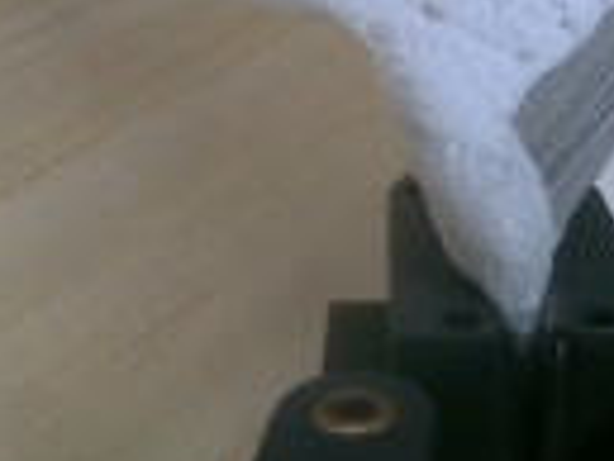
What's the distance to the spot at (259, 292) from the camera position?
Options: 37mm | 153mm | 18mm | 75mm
153mm
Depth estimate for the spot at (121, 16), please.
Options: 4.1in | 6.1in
6.1in
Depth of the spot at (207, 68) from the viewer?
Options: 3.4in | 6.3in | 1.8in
6.3in
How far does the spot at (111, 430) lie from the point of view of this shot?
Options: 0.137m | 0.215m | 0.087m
0.137m
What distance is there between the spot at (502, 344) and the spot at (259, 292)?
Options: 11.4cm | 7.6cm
7.6cm
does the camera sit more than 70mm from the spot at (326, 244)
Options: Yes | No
Yes
